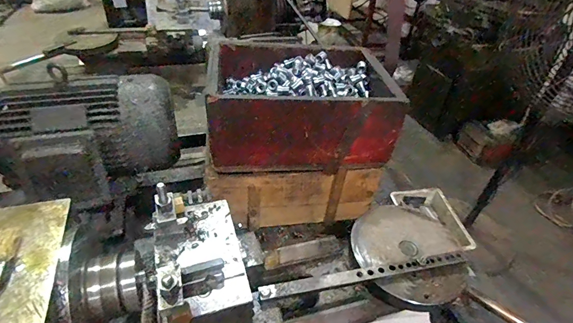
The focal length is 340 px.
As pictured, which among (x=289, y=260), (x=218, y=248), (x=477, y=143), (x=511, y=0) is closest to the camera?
(x=218, y=248)

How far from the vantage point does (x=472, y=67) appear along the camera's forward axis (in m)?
2.341

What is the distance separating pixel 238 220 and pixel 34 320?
452 millimetres

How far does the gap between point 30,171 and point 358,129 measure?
1.810ft

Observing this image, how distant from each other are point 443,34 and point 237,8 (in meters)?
1.507

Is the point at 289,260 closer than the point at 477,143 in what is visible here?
Yes

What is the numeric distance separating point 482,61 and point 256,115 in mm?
2214

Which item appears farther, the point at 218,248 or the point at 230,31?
the point at 230,31

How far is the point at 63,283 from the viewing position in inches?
13.26

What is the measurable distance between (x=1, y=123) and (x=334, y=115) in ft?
1.813

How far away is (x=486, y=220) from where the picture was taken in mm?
1822

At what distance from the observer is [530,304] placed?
156.5 centimetres

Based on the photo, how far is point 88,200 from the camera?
59.4cm

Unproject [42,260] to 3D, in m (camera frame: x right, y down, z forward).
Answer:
(-0.242, 0.098, 0.342)

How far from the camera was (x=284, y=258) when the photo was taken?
1.911 ft

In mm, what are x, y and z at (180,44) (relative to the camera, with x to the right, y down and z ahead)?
(-352, -386, 1142)

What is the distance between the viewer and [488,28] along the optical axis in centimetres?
204.0

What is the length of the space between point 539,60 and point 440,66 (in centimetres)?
68.4

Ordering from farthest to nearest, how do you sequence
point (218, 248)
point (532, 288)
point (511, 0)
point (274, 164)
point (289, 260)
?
1. point (511, 0)
2. point (532, 288)
3. point (274, 164)
4. point (289, 260)
5. point (218, 248)

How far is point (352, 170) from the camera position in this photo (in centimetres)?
69.0

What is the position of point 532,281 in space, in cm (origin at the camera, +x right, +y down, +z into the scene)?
(115.0, 56.0, 161.3)

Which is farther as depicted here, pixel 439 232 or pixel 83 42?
pixel 83 42

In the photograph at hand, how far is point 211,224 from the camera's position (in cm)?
51.3
